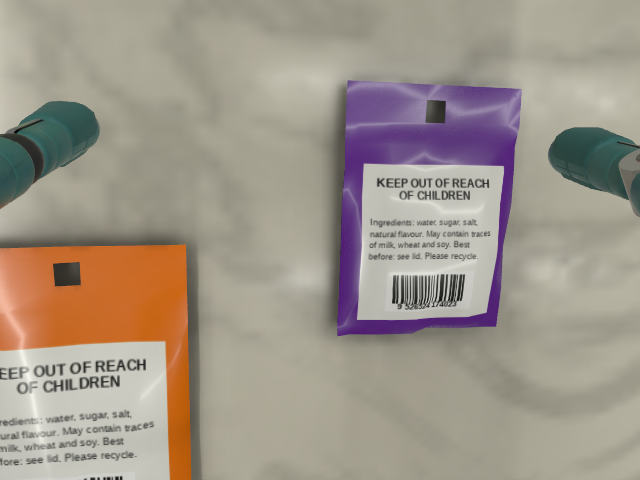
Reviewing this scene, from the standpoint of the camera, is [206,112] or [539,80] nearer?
[206,112]

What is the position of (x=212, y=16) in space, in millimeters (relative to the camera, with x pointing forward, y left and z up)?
(267, 53, 111)

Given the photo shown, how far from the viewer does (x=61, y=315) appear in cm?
26.9

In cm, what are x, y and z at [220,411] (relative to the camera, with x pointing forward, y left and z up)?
(31.5, 5.8, -10.0)

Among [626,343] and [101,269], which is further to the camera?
[626,343]

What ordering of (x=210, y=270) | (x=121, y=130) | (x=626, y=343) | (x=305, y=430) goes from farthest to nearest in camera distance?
(x=626, y=343)
(x=305, y=430)
(x=210, y=270)
(x=121, y=130)

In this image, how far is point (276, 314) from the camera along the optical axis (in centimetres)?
30.9

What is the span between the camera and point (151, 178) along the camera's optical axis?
0.278m

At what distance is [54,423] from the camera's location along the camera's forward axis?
271mm

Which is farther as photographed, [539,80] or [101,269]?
[539,80]

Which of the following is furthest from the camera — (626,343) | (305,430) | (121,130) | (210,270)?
(626,343)

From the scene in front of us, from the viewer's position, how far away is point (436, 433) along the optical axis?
1.151 feet

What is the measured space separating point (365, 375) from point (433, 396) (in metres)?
0.050

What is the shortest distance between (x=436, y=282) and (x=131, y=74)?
19.3cm

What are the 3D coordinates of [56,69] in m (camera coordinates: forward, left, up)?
(0.257, 0.126, 0.081)

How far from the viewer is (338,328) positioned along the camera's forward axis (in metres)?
0.306

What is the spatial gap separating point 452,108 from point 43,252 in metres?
0.223

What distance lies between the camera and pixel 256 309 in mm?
306

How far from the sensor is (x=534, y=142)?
1.048ft

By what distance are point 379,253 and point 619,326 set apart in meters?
0.190

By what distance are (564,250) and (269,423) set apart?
212mm

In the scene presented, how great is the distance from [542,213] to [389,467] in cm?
18.8

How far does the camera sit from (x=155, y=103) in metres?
0.270
